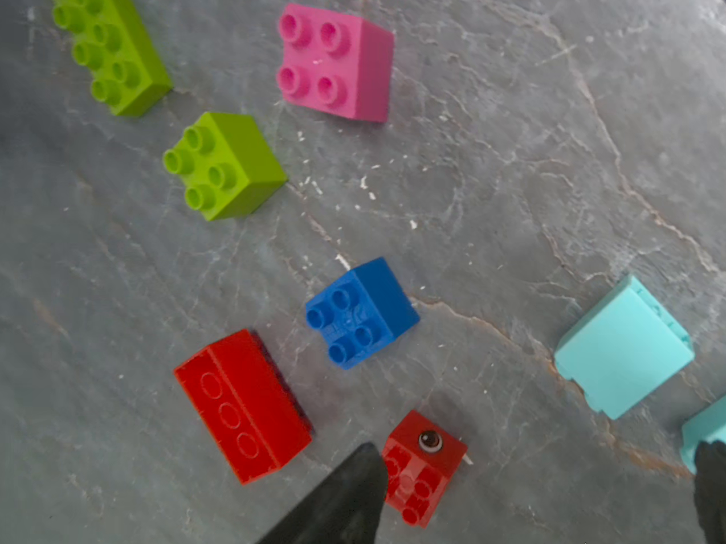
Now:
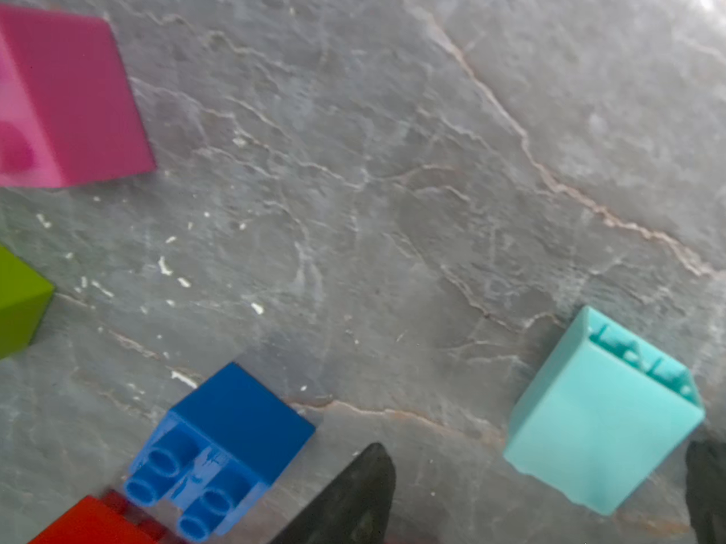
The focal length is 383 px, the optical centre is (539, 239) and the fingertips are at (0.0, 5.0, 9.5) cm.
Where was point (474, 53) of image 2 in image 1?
[601, 101]
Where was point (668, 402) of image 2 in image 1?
[674, 343]
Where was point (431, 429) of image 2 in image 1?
[500, 339]
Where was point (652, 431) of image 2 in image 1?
[659, 360]
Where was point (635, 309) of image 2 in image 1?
[662, 284]
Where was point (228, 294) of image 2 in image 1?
[398, 211]
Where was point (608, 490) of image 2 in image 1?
[619, 397]
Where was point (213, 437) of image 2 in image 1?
[370, 296]
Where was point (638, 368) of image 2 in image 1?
[659, 316]
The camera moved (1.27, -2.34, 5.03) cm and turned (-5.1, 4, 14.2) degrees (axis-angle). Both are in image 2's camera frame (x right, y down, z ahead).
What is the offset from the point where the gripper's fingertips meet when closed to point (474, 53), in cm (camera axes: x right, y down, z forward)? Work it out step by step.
Same point in image 1: (601, 101)
Lens distortion: small
Without the rotation = (601, 101) rotated by (5.1, -4, -14.2) degrees = (535, 54)
Shift in x = 535 - 474 = 61 px
Pixels from centre = 535 - 539 = -4 px
Depth = (focal length × move right - pixels from centre × move ahead) / shift = (383 × 1.27 - (-4) × 5.03) / 61 = (486.41 - (-20.12)) / 61 = 506.53 / 61 = 8.3 cm
Right of the camera ≈ -1.4 cm
Down from the camera ≈ -3.8 cm
Offset = (right, down, depth) - fingertips = (-1.4, -3.8, 8.3) - (0.0, 5.0, 9.5) = (-1.4, -8.8, -1.2) cm
Would the fingertips close on that exact spot? no
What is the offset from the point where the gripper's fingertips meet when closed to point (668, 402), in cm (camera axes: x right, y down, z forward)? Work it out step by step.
Same point in image 1: (674, 343)
Lens distortion: small
Without the rotation = (674, 343) rotated by (5.1, -4, -14.2) degrees = (659, 274)
Shift in y = 274 - 402 = -128 px
Pixels from centre = 274 - 239 = 35 px
Depth = (focal length × move down - pixels from centre × move ahead) / shift = (383 × (-2.34) - 35 × 5.03) / (-128) = (-896.22 - 176.05) / (-128) = -1072.27 / (-128) = 8.4 cm
Right of the camera ≈ 2.8 cm
Down from the camera ≈ 3.3 cm
Offset = (right, down, depth) - fingertips = (2.8, 3.3, 8.4) - (0.0, 5.0, 9.5) = (2.8, -1.7, -1.1) cm
Would the fingertips close on that exact spot? no
